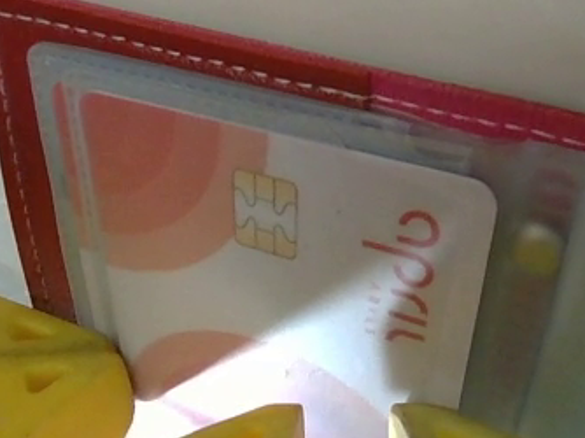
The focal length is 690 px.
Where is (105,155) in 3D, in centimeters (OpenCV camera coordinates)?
(-2.6, -0.9, 9.8)

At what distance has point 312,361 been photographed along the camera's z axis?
99 millimetres

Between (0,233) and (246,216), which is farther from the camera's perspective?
(0,233)

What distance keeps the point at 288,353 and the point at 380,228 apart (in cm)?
2.7

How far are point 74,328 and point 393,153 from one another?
66mm

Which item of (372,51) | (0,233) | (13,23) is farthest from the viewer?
(0,233)

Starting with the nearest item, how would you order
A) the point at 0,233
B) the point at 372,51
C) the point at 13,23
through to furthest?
the point at 372,51 < the point at 13,23 < the point at 0,233

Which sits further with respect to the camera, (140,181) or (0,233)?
(0,233)

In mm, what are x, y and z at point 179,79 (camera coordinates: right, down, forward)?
(-14, -18, 89)

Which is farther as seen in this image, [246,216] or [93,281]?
[93,281]

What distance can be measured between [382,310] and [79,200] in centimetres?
4.9

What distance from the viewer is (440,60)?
74 mm

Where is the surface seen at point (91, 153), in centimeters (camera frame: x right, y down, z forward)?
(-2.8, -0.9, 10.0)

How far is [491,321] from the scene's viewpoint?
0.271ft

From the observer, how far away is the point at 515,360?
83 mm

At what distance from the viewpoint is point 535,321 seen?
0.080 metres

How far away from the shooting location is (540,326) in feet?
0.262

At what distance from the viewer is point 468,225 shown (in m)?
0.078

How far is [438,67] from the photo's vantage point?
0.244 ft

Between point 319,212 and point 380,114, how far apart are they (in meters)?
0.015

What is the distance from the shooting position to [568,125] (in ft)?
0.226
